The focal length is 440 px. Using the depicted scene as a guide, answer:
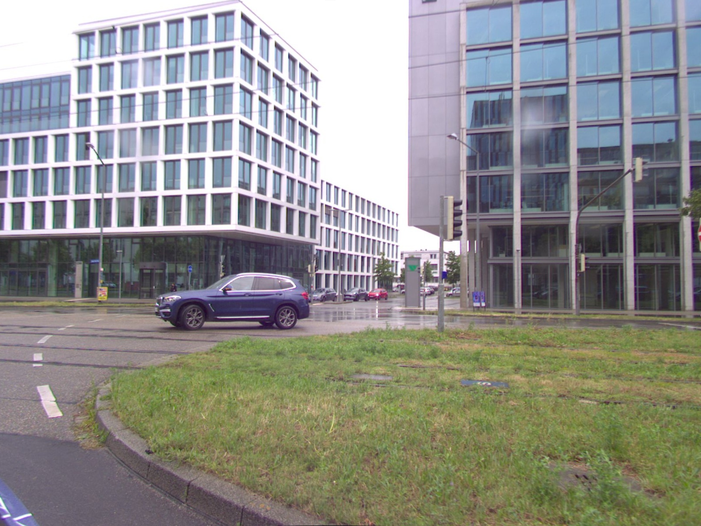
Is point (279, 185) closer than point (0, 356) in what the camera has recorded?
No

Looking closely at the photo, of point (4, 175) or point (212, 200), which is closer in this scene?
point (212, 200)

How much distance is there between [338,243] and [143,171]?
1319 inches

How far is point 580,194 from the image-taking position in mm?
34738

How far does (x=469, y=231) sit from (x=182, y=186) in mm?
27239

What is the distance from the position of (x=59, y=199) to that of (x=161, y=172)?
1212 cm

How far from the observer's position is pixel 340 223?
231 ft

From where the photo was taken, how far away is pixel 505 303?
37057 millimetres

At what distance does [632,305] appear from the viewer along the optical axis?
33310mm

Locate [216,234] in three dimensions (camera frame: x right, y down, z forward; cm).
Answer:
(-1285, -261, 4126)

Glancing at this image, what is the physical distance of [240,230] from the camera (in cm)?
4078

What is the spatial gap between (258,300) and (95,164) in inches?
1571

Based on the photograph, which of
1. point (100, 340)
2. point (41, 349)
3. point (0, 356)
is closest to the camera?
point (0, 356)

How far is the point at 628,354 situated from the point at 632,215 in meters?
29.6

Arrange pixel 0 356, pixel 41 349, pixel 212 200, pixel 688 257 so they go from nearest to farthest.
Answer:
pixel 0 356, pixel 41 349, pixel 688 257, pixel 212 200

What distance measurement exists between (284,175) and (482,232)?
850 inches

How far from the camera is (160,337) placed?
10897 mm

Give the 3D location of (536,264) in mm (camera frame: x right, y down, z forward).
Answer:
(15227, 91, 36435)

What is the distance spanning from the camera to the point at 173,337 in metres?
10.8

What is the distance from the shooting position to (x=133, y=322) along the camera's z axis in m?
15.6

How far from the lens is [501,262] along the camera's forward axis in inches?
1458

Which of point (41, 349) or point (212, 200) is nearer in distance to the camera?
point (41, 349)

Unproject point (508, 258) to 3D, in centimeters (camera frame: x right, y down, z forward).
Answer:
(1317, -38, 3710)
